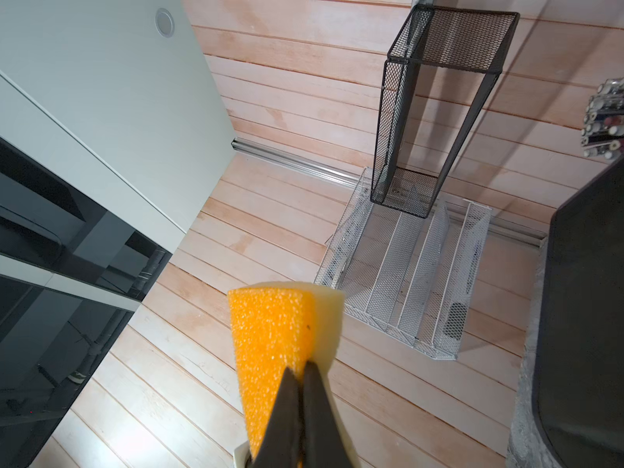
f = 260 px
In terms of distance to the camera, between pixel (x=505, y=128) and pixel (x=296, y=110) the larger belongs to pixel (x=296, y=110).
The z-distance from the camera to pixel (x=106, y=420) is 67.1 centimeters.
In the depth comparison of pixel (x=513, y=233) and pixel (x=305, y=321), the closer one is pixel (x=305, y=321).
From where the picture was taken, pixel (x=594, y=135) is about 23.9 centimeters away.
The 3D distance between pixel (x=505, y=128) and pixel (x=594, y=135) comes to 32.3 centimeters.
